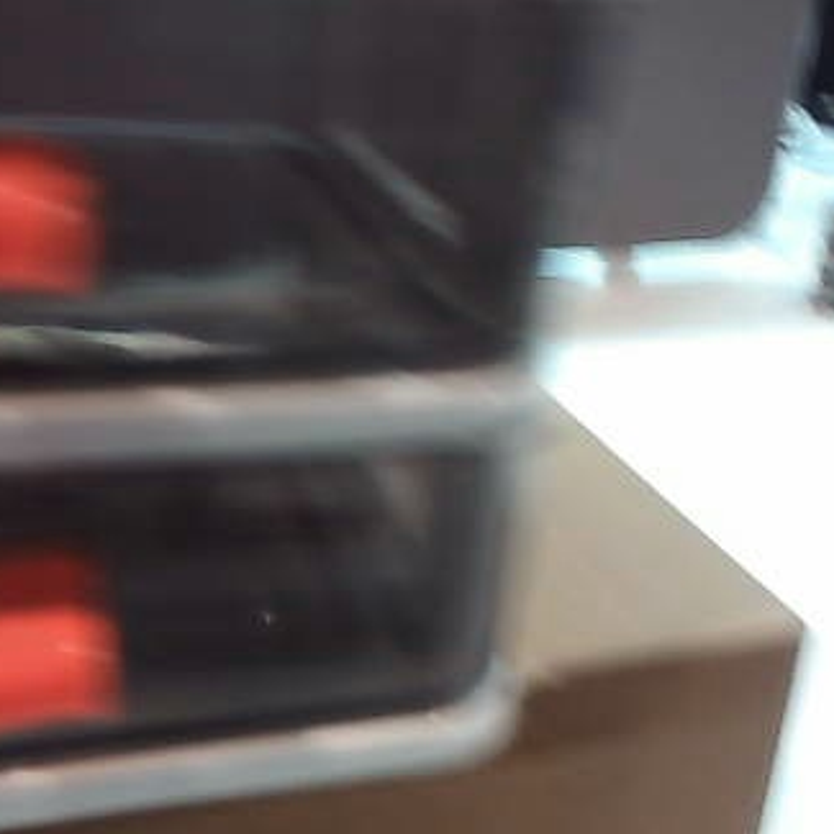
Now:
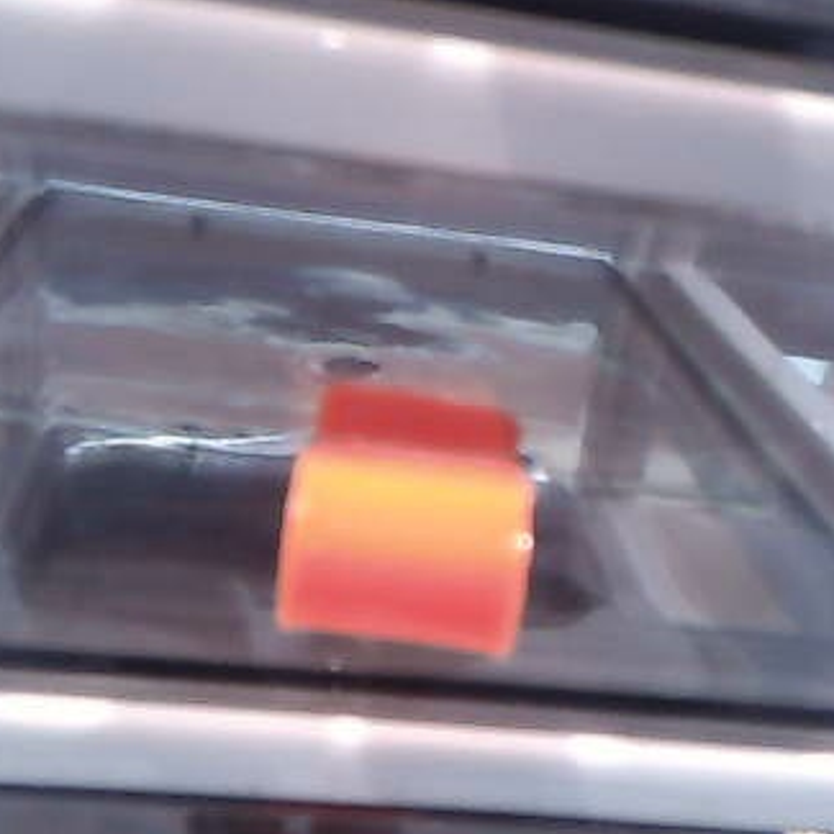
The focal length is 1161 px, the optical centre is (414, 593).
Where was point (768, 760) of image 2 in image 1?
[322, 393]
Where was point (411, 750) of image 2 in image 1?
[65, 415]
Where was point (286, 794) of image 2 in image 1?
out of view
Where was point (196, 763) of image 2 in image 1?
out of view
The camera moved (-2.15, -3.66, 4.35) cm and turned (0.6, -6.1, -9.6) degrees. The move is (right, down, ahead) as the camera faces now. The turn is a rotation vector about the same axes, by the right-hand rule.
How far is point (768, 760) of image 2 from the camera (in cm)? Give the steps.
In image 1: (322, 393)
Lens distortion: small
Corrected for the turn = (322, 393) rotated by (-0.6, 6.1, 9.6) degrees = (479, 404)
Parallax in y = 404 − 760 = -356 px
Pixels from centre = 404 − 593 = -189 px
Depth = (focal length × move down − pixels from centre × move ahead) / parallax = (1161 × (-3.66) − (-189) × 4.35) / (-356) = (-4249.26 − (-822.15)) / (-356) = -3427.11 / (-356) = 9.6 cm
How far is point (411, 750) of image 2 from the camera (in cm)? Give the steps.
In image 1: (65, 415)
Lens distortion: small
Corrected for the turn = (65, 415) rotated by (-0.6, 6.1, 9.6) degrees = (228, 387)
Parallax in y = 387 − 750 = -363 px
Pixels from centre = 387 − 593 = -206 px
Depth = (focal length × move down − pixels from centre × move ahead) / parallax = (1161 × (-3.66) − (-206) × 4.35) / (-363) = (-4249.26 − (-896.1)) / (-363) = -3353.16 / (-363) = 9.2 cm
